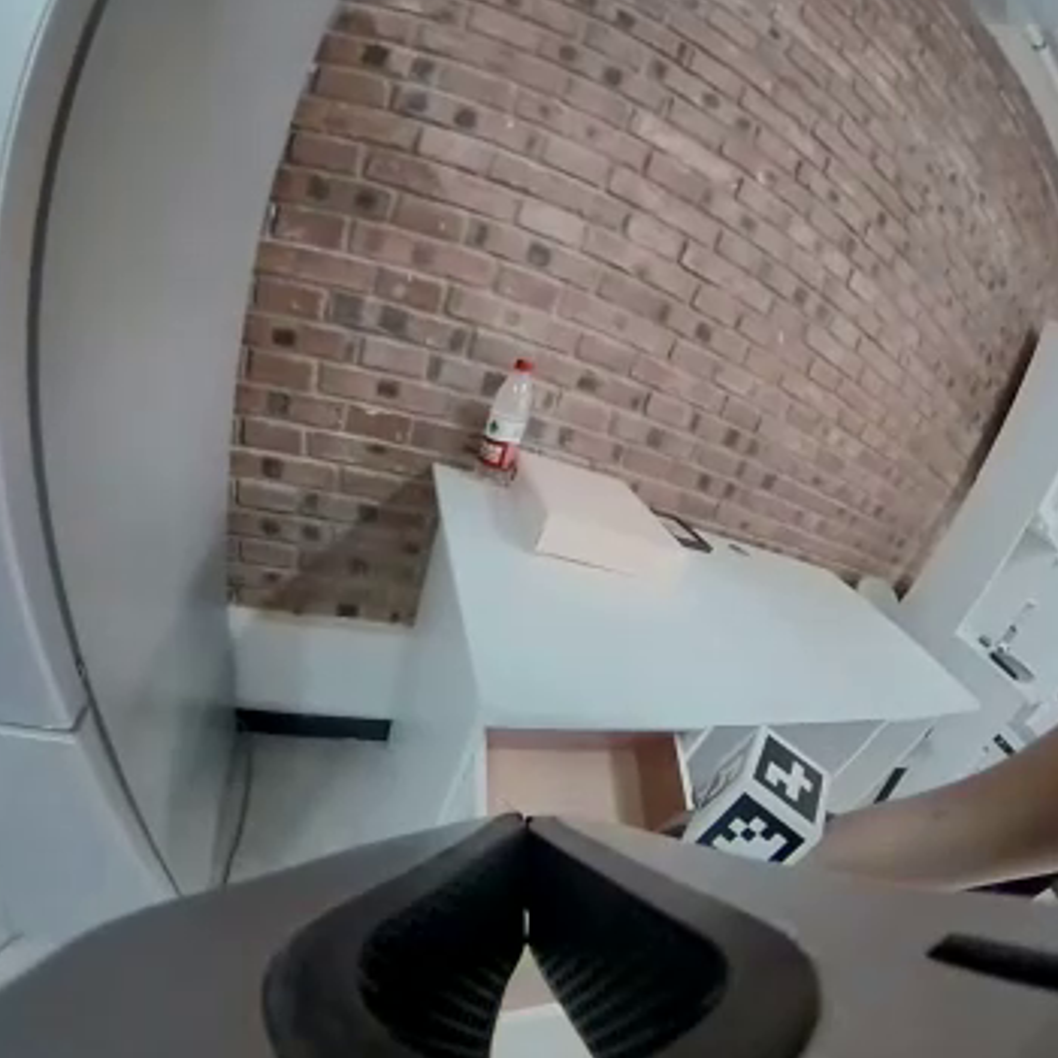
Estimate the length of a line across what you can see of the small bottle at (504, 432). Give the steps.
Real span: about 20.0 cm
Edges: (495, 471), (523, 360)
Apparent span = sqrt((523 - 495)^2 + (471 - 360)^2) = 114 px
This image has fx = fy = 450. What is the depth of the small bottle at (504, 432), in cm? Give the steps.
Distance = focal length * real span / apparent span = 450 * 20.0 / 114 = 78.9 cm
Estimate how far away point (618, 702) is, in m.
0.44
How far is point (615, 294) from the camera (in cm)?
73.3
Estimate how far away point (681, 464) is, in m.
0.97
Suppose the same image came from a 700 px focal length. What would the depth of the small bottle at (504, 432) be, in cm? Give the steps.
Distance = focal length * real span / apparent span = 700 * 20.0 / 114 = 122.8 cm
